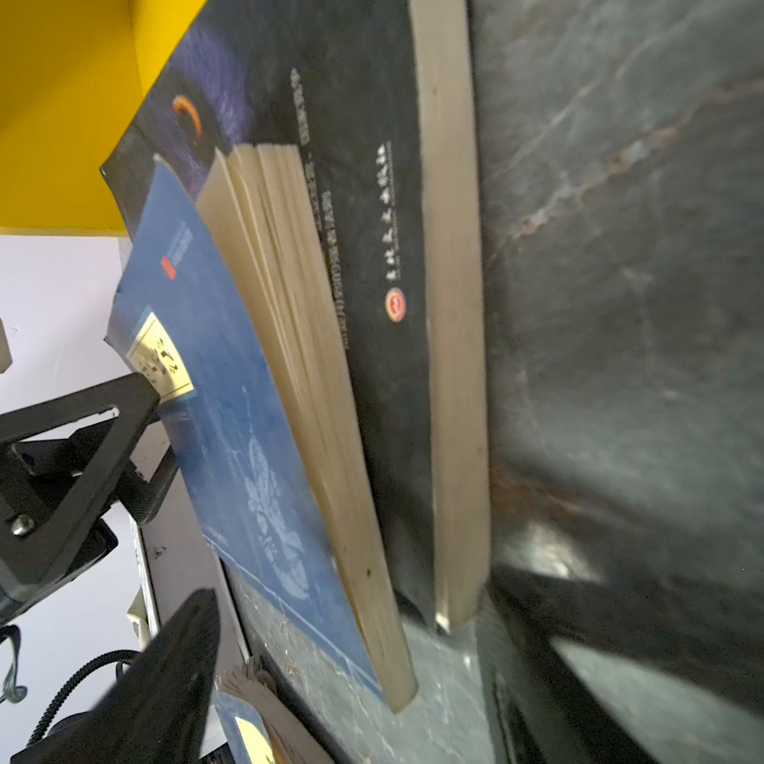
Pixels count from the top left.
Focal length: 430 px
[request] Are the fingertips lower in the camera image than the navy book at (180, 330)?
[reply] Yes
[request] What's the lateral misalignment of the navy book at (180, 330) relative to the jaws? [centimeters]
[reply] Left by 4.8 cm
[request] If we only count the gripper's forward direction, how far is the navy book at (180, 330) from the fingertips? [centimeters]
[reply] 5.9 cm
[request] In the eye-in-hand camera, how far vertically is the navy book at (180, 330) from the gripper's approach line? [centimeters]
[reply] Up by 3.9 cm
